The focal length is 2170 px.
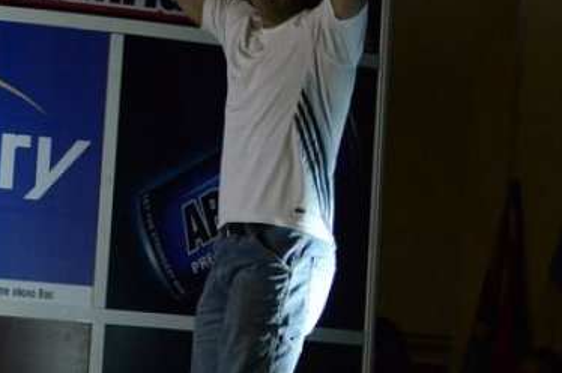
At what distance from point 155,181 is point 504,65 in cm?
649

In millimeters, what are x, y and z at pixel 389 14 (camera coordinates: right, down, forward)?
(373, -589, 7412)

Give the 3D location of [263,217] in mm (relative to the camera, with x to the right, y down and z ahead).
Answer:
(-49, 87, 6149)

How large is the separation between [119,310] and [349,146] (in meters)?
0.97

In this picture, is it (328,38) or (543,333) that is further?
(543,333)

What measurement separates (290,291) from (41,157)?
1.38 metres

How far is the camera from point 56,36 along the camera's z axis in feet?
23.6

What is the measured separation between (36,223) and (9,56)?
0.56m

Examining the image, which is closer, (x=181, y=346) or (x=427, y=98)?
(x=181, y=346)

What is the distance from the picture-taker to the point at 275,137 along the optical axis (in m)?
6.17

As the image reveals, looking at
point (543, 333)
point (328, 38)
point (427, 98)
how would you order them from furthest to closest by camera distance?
point (427, 98), point (543, 333), point (328, 38)

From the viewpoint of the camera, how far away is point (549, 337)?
1178cm

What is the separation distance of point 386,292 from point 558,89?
1719 mm

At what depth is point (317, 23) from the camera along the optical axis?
245 inches

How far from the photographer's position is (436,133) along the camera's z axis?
1405 cm

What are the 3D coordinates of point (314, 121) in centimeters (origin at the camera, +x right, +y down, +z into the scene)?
(10, -19, 620)

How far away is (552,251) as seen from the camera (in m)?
12.7

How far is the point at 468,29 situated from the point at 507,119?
1060 millimetres

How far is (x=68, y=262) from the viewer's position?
716 centimetres

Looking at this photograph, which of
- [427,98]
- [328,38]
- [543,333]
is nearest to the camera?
[328,38]

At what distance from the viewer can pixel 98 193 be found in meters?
7.20

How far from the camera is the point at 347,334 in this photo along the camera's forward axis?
7329mm

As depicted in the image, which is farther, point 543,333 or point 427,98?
point 427,98
